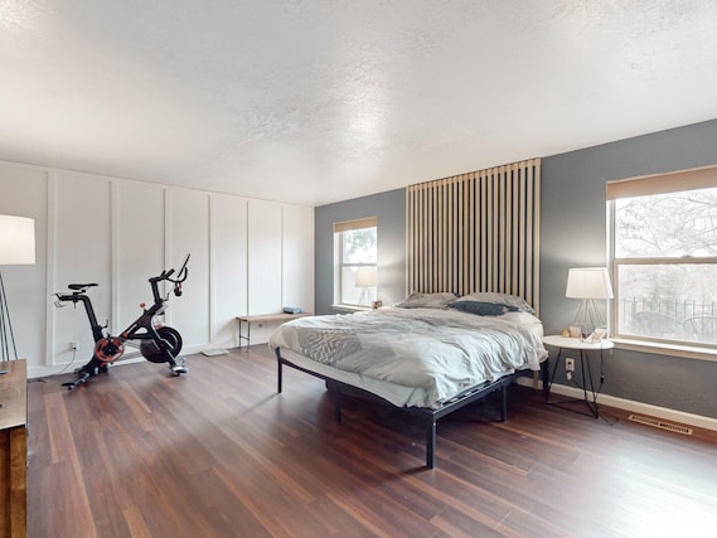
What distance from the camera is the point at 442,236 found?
460 cm

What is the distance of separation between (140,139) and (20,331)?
2.72m

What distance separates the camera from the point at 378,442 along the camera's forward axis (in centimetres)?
254

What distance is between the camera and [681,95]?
7.84 feet

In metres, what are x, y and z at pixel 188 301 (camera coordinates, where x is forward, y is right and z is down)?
(5.15, -2.48, 0.48)

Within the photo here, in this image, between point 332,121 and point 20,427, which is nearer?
point 20,427

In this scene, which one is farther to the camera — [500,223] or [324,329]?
[500,223]

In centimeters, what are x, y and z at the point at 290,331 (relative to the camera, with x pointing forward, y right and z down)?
(335, -65, 60)

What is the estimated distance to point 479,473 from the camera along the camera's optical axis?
2.16 m

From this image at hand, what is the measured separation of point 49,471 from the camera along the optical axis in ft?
7.16

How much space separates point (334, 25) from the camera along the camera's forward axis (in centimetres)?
171

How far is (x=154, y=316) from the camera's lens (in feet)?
14.4

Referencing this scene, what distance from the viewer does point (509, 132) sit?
10.0 ft

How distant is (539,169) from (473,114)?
4.74 feet

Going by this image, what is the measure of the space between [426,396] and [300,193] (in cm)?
407

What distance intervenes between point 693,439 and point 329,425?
107 inches

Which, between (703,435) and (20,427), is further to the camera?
(703,435)

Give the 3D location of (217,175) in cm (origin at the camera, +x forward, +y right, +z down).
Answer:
(449, -180, -119)

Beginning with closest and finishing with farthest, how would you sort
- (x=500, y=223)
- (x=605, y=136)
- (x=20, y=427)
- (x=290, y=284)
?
(x=20, y=427), (x=605, y=136), (x=500, y=223), (x=290, y=284)

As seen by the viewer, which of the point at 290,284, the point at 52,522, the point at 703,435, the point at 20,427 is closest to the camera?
the point at 20,427

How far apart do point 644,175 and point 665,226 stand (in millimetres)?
485

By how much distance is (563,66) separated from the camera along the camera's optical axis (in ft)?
6.71

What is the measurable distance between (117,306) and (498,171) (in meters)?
5.03
